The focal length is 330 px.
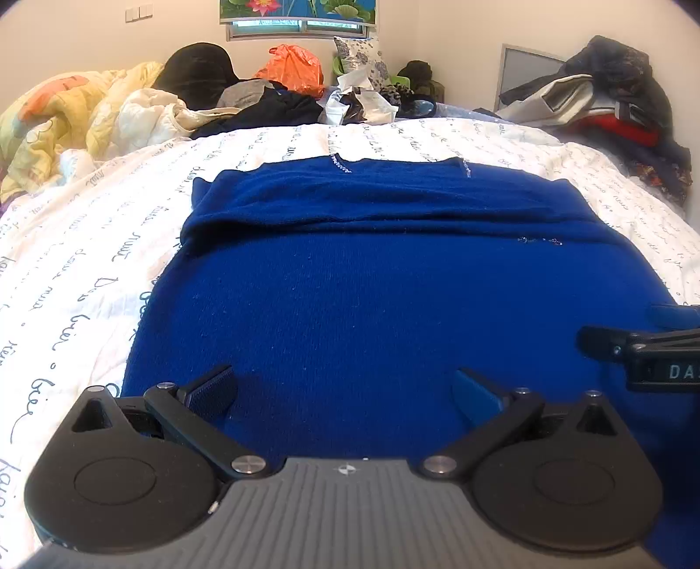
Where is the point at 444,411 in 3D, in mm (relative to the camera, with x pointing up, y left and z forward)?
(-52, -43, 132)

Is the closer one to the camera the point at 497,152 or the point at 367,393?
the point at 367,393

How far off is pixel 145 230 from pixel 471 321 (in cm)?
28.4

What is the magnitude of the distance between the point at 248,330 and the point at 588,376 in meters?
0.19

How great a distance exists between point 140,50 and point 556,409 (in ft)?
7.45

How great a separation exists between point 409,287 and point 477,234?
0.10 m

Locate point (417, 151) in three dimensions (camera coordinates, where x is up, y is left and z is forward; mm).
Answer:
(216, -108, 456)

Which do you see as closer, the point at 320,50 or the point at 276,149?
the point at 276,149

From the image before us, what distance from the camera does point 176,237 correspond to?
24.8 centimetres

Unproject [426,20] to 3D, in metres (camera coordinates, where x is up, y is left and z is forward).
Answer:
(2.396, -0.705, 2.040)

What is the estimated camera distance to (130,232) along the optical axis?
26.0cm

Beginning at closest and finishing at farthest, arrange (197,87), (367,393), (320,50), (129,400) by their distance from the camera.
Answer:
(129,400)
(367,393)
(197,87)
(320,50)

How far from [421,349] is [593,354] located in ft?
0.35

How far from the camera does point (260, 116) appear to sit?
627 mm

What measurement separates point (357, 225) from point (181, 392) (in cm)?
18.6

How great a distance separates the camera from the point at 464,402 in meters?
0.12

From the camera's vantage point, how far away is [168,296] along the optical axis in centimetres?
17.9

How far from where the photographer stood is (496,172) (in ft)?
1.24

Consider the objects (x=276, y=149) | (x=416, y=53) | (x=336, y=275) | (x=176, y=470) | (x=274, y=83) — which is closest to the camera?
(x=176, y=470)

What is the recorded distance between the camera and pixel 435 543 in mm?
38

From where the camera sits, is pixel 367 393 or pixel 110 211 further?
pixel 110 211

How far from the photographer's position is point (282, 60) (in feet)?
3.91

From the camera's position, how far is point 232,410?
131 millimetres
